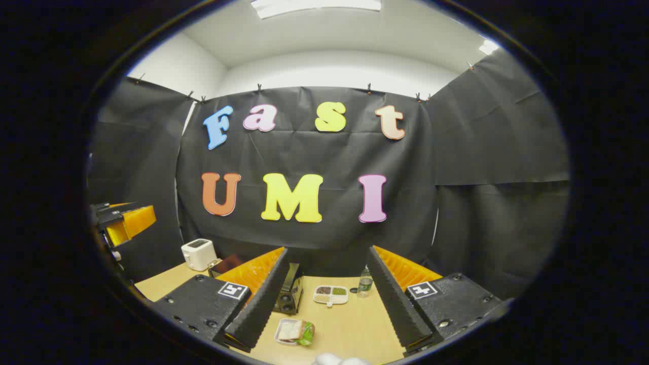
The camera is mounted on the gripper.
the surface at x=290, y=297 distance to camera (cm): 45.3
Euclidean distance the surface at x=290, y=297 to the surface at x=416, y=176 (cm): 94.9
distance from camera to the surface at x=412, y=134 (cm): 87.2
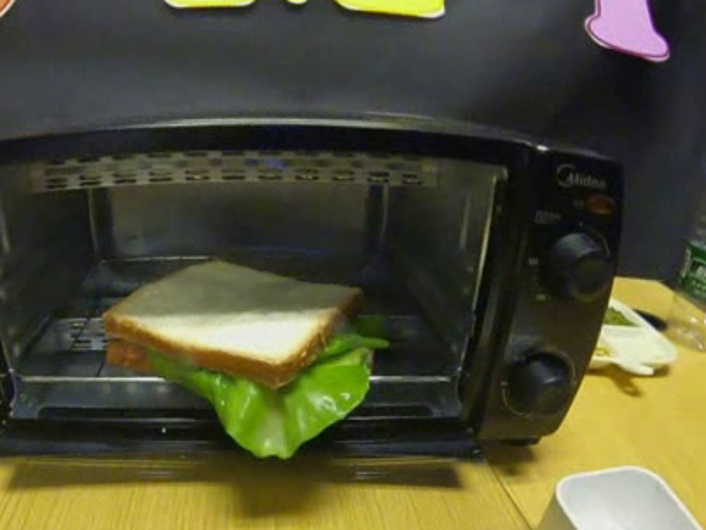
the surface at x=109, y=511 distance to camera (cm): 23.8
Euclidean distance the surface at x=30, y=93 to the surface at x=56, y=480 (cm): 52.8
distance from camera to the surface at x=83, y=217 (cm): 39.8
